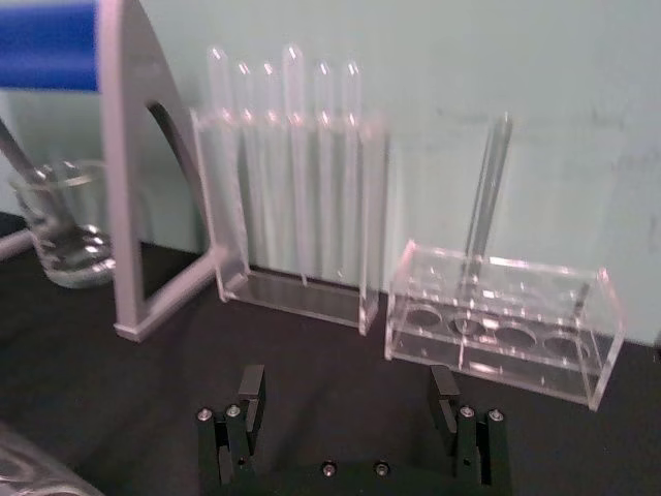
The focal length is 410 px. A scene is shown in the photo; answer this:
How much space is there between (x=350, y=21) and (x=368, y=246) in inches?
7.51

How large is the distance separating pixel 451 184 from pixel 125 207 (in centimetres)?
27.3

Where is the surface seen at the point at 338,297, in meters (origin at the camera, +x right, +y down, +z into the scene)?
(0.010, 0.049, 0.410)

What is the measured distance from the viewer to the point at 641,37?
260mm

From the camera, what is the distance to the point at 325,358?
1.100 feet

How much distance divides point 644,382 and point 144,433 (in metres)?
0.367

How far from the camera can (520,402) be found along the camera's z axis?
0.291 metres

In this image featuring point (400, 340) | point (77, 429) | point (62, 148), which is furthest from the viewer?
point (62, 148)

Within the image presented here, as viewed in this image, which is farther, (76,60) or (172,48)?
(172,48)

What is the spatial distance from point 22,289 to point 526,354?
503mm

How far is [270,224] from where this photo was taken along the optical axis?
1.448 ft

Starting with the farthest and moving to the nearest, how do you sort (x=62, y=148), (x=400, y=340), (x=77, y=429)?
(x=62, y=148) > (x=400, y=340) > (x=77, y=429)

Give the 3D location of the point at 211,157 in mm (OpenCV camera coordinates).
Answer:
(-103, -80, 358)

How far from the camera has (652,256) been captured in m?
0.315

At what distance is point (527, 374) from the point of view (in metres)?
0.310

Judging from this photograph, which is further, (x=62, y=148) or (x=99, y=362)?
(x=62, y=148)

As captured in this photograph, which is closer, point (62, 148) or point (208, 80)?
point (208, 80)

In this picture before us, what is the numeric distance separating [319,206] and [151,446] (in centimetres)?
24.7

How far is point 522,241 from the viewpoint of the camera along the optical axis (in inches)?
13.72

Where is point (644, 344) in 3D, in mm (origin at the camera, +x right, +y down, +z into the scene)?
(271, 82, 344)

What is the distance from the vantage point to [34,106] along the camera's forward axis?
0.514 m

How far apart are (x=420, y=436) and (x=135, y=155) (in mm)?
301

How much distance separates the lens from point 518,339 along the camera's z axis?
0.337 m
